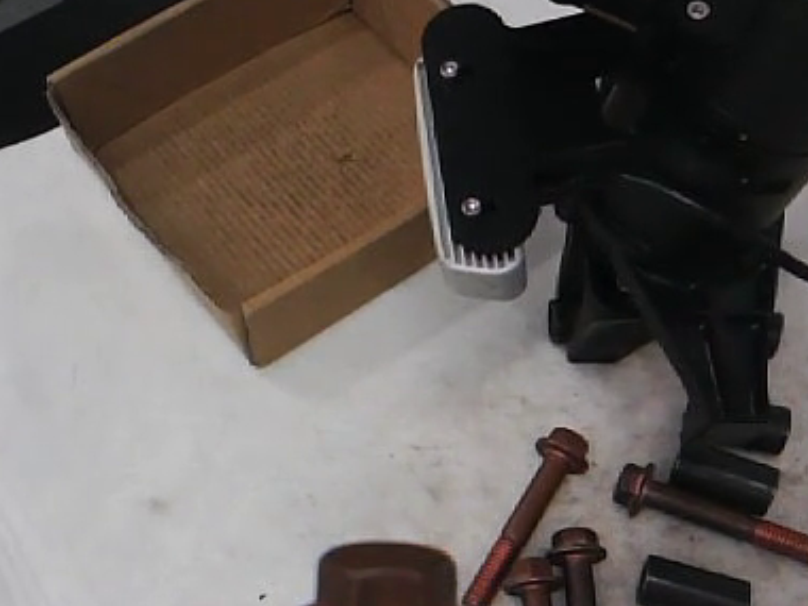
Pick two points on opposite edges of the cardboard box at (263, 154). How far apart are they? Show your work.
Real span: about 14.8 cm
Edge pixels: (142, 230), (409, 64)
Apparent span = sqrt((409 - 142)^2 + (230 - 64)^2) = 314 px
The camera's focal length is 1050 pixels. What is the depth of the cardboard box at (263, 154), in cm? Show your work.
Distance from the camera = focal length * real span / apparent span = 1050 * 14.8 / 314 = 49.5 cm
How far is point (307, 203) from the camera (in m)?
0.450
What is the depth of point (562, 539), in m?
0.360
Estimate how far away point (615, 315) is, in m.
0.353
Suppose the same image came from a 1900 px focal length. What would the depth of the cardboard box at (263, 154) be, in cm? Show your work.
Distance from the camera = focal length * real span / apparent span = 1900 * 14.8 / 314 = 89.6 cm
